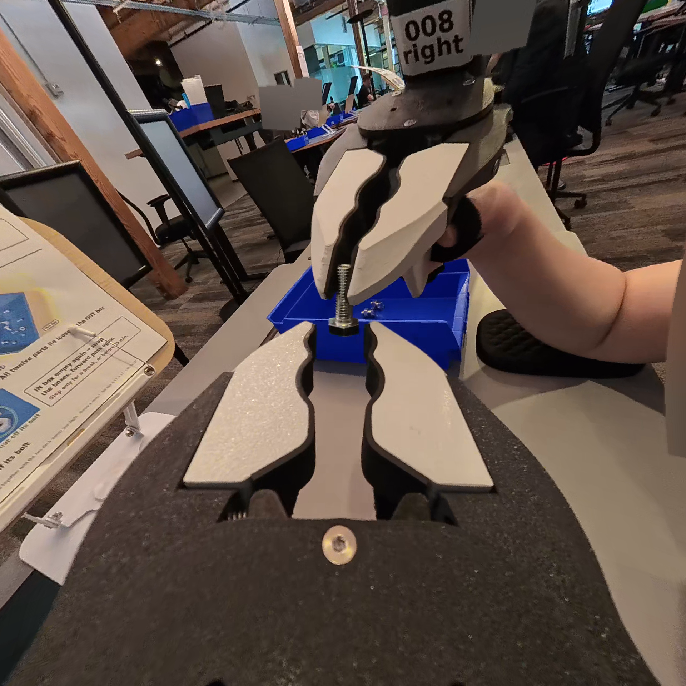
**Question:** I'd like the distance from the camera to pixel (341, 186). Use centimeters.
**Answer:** approx. 14.3 cm

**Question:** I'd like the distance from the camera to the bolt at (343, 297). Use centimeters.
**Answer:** approx. 12.5 cm

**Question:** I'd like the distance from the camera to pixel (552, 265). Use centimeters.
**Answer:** approx. 28.0 cm

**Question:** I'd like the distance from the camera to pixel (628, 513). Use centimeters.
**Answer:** approx. 25.1 cm

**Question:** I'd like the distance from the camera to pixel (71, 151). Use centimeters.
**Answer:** approx. 212.3 cm

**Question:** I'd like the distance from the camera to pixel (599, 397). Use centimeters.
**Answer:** approx. 33.3 cm

